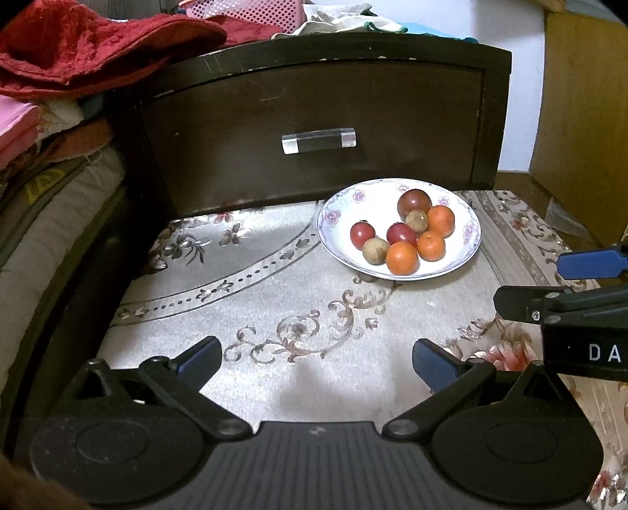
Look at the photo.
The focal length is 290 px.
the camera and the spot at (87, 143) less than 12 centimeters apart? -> No.
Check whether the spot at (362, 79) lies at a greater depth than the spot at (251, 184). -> No.
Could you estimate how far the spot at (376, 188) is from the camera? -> 36.0 centimeters.
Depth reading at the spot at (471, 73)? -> 26.7 centimeters.
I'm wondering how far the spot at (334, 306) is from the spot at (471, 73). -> 33.5 centimeters.
